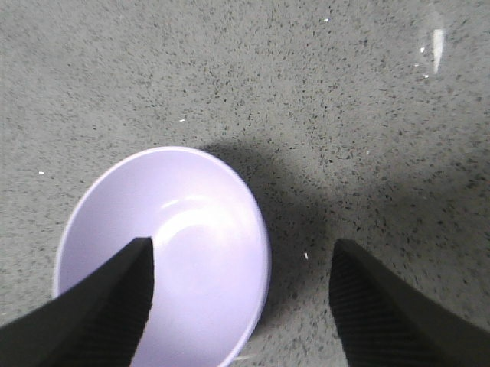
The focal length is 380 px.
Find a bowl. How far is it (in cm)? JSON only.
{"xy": [176, 195], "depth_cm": 23.5}
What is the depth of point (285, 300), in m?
0.212
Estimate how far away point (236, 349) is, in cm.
17.4
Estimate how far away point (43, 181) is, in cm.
30.4
